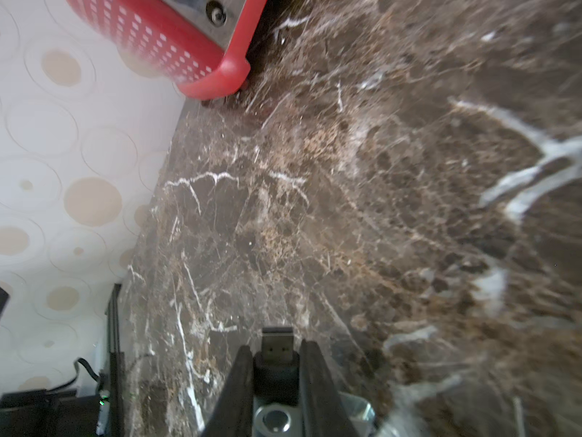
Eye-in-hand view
**Question:** In three-dimensional space, how far apart are the surface at (x=278, y=198) and the black plastic drive at (x=275, y=363), in inches?
**Answer:** Between the surface at (x=278, y=198) and the black plastic drive at (x=275, y=363), the distance is 4.8 inches.

**Question:** Compute the depth of the black plastic drive at (x=275, y=363) in camera coordinates. I need it in inches.
**Answer:** From where the picture was taken, the black plastic drive at (x=275, y=363) is about 3.4 inches away.

**Question:** Check whether the distance from the camera to the surface at (x=278, y=198) exceeds 10 inches. Write 1 for yes and 0 for no.
**Answer:** 0

**Question:** Which is the more distant of the surface at (x=408, y=142) and the surface at (x=3, y=359)?
**Answer:** Comparing the surface at (x=408, y=142) with the surface at (x=3, y=359), the object at greater depth is the surface at (x=3, y=359).

**Question:** Give me the range from the camera to the surface at (x=24, y=156). I need it in inches.
**Answer:** The estimated depth of the surface at (x=24, y=156) from the camera is 17.2 inches.

**Question:** please estimate depth for the surface at (x=540, y=312)
I need it in inches.
**Answer:** In this image, the depth of the surface at (x=540, y=312) is roughly 3.2 inches.

